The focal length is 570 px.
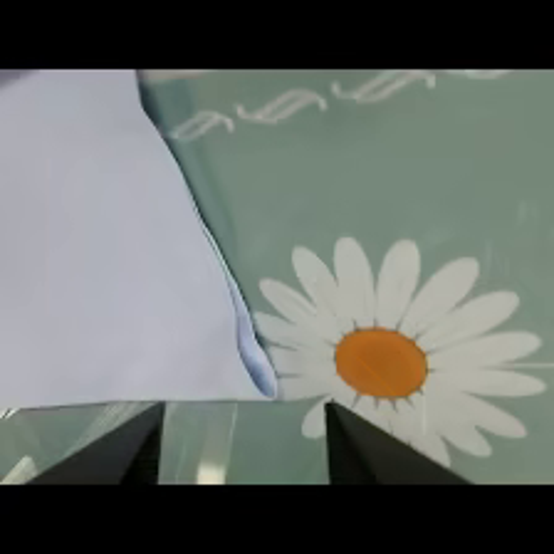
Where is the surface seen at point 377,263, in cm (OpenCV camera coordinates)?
(5.2, -1.7, 21.5)

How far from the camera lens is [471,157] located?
18.4cm

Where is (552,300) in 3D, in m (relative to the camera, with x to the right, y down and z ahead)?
(0.108, -0.003, 0.197)

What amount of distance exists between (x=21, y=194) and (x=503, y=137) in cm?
20.6

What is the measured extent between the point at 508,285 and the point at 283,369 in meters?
0.103

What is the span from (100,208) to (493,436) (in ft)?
0.642

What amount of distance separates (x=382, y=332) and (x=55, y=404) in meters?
0.216

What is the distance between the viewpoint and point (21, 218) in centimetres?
27.5

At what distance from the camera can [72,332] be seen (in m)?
0.305

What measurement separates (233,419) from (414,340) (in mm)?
109

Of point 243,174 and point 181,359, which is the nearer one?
point 243,174

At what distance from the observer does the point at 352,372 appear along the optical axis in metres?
0.247

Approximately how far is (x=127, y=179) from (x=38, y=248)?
70mm

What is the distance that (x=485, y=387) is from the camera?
8.89 inches

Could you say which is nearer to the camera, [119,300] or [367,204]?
[367,204]

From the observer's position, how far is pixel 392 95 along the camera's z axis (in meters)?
0.185

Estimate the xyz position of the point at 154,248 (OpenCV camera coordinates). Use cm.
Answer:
(-3.9, -2.7, 25.3)

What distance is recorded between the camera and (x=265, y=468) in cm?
30.7

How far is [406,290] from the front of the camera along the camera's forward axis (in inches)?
8.52

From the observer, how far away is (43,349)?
32.0cm

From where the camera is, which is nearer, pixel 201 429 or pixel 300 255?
pixel 300 255
